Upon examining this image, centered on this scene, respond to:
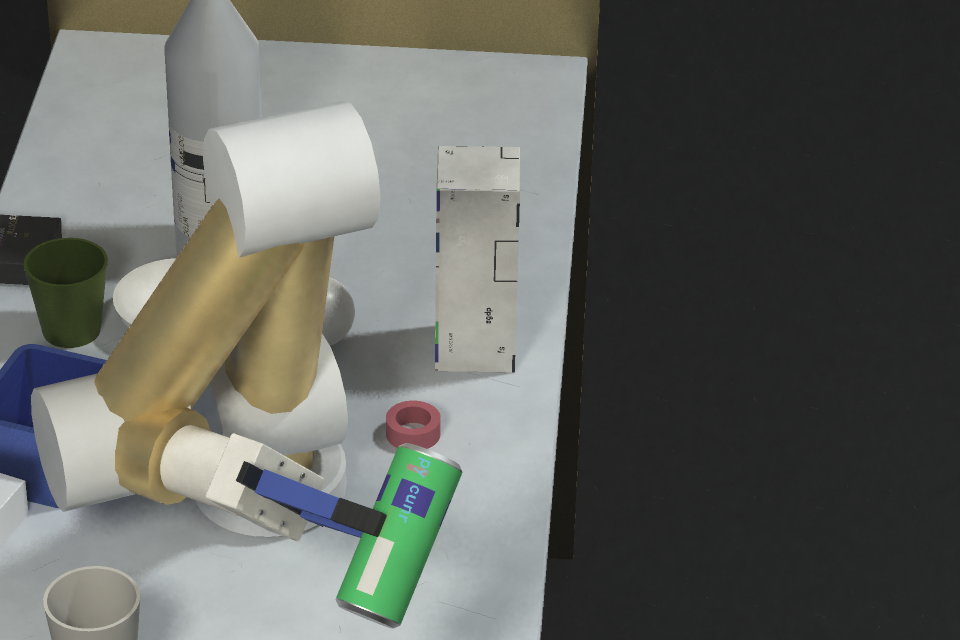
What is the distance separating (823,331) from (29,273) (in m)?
1.563

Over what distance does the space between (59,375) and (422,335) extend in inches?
14.00

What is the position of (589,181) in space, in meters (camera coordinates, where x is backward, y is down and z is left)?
(-3.242, -0.155, -0.122)

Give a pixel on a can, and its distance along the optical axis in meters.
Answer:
(400, 536), 2.183 meters

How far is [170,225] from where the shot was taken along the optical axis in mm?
2879

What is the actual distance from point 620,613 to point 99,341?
996 mm

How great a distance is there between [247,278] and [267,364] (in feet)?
0.484

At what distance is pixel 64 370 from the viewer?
258.7cm

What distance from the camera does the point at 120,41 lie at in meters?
3.156

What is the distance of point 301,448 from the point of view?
97.66 inches

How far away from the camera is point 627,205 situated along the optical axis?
4197 millimetres

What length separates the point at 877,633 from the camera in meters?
3.482

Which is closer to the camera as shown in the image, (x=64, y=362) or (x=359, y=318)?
(x=64, y=362)

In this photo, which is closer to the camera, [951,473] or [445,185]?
[445,185]

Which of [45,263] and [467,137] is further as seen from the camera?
[467,137]

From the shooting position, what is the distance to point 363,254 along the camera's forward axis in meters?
2.845

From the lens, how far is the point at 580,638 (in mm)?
3466

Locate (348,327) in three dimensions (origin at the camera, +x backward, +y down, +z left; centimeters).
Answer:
(-270.2, 0.7, 12.2)
